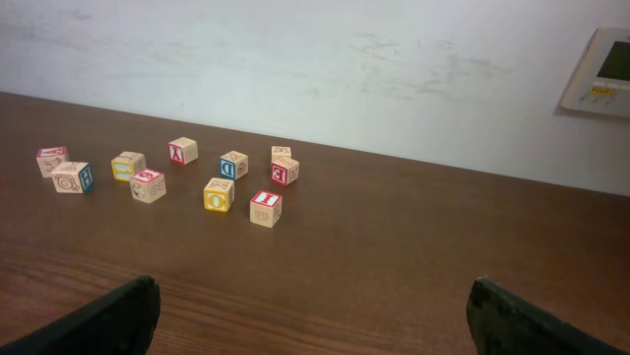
Q1. Tell me which is closer to the gripper: the blue-marked cube near (232, 161) or the yellow-marked block near (220, 187).
A1. The yellow-marked block is the closer one.

